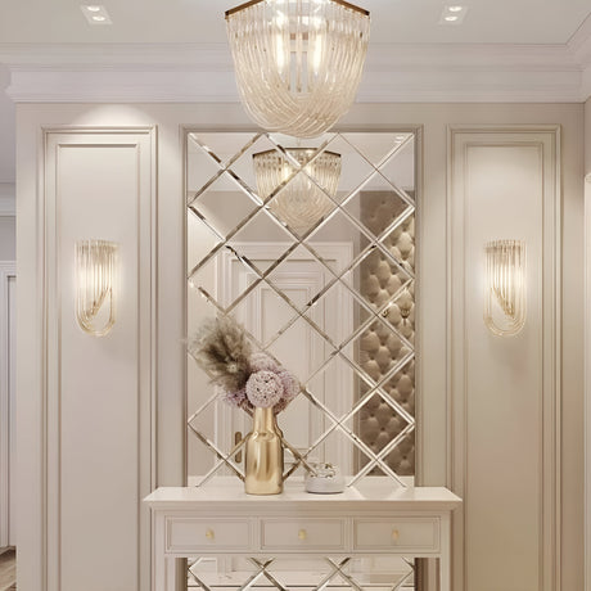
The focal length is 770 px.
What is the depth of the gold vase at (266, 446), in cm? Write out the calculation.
Opposite edges: (263, 408), (263, 495)
Real size: about 35.9 cm
Size in the image = 495 - 408 = 87 px
Distance = focal length * real size / size in the image = 770 * 35.9 / 87 = 317.7 cm
